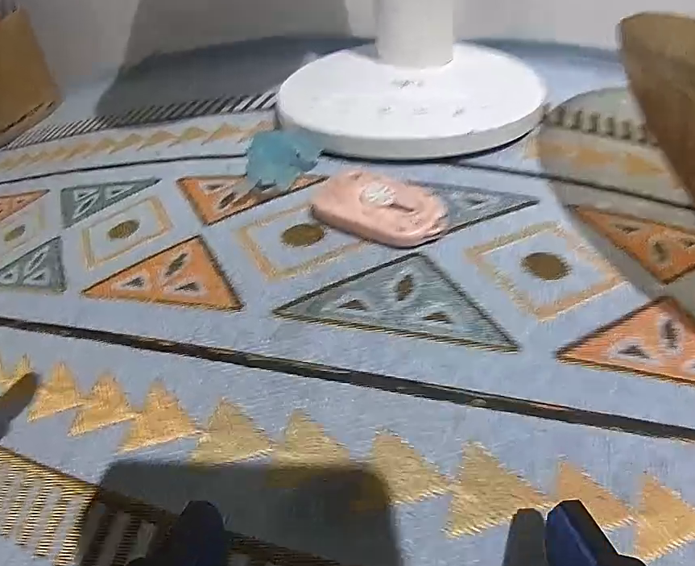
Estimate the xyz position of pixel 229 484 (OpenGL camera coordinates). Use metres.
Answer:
(-0.035, -0.057, -0.134)

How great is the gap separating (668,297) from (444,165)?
0.121 meters

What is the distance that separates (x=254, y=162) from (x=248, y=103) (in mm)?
111

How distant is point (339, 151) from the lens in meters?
0.245

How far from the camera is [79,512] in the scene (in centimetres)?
13.1

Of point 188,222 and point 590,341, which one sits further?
point 188,222

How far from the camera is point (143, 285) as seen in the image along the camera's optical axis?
0.203 meters

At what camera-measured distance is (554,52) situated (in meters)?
0.320

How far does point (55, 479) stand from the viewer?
140 mm

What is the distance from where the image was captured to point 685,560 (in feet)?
0.315

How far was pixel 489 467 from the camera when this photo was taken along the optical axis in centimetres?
12.7

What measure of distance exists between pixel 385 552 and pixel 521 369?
0.072 metres

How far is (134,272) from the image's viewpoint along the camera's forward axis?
21.0cm

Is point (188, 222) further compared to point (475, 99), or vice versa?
point (475, 99)

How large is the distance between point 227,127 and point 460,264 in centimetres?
18.9

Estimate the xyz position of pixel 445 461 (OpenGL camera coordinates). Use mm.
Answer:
(27, -49, -130)

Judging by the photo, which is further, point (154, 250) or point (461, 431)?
point (154, 250)
